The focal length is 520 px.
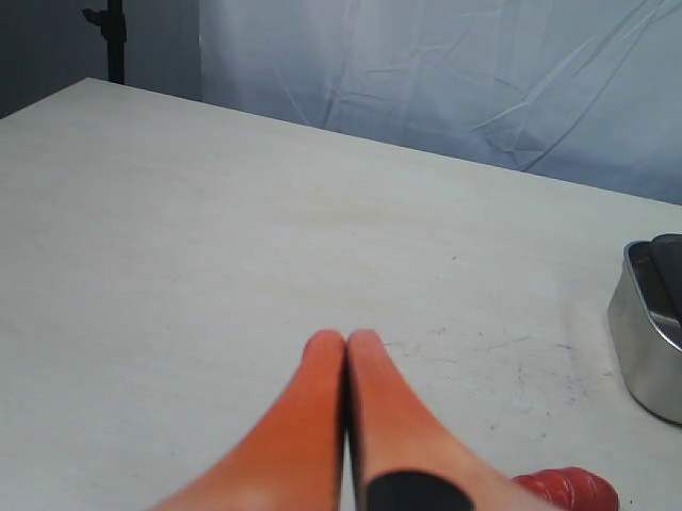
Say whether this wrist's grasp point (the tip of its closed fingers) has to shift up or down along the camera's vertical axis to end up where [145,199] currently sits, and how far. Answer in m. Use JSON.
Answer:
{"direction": "up", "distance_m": 0.062}

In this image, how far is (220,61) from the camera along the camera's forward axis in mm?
745

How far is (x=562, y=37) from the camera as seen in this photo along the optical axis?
657mm

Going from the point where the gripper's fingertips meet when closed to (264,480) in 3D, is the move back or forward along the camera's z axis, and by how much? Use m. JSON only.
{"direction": "back", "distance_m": 0.056}

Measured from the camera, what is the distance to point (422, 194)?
0.582m

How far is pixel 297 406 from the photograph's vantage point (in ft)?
0.275

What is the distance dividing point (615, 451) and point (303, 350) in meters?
0.206

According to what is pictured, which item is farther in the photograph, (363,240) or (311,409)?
(363,240)

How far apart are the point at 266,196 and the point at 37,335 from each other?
0.245 meters

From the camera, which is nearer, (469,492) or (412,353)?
(469,492)

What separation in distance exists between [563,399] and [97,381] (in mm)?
298

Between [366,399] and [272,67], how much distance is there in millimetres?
707

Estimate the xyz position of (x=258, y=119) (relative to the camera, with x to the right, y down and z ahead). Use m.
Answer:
(-0.106, -0.147, 0.686)

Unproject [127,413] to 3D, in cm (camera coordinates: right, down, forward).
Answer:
(-12.0, 10.2, 29.9)

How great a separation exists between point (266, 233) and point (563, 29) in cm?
46.0

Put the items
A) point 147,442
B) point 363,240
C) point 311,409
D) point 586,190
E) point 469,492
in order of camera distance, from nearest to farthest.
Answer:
1. point 469,492
2. point 311,409
3. point 147,442
4. point 363,240
5. point 586,190

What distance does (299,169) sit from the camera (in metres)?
0.585

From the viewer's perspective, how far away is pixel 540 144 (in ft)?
2.394

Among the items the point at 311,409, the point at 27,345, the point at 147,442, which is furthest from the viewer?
the point at 27,345

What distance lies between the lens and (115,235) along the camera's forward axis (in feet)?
1.422

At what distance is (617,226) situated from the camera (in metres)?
0.590

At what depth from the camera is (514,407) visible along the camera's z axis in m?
0.345

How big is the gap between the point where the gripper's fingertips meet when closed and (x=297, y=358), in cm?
24.0

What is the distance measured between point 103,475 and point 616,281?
44.3cm

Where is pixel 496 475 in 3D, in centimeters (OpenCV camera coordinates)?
(1.9, 3.0, 6.6)

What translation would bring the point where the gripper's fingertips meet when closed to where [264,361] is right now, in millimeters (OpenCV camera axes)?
(-51, 53, 226)

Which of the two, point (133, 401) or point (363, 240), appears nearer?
point (133, 401)
